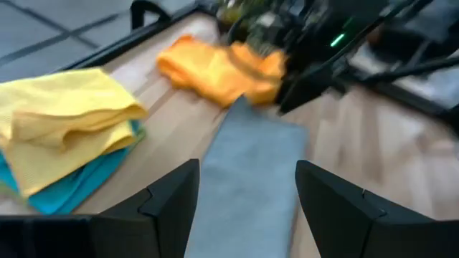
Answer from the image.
Q1. If we want the gripper closer to the teal cloth located at (59, 198), do we nudge it right or left?
A1. left

Q2. To be at the orange towel located at (195, 64), must the teal cloth located at (59, 198) go farther from the camera or closer to it?
A2. farther

Q3. Looking at the image, are the gripper's fingertips to the left or to the right of the orange towel located at (195, 64)?
A3. right

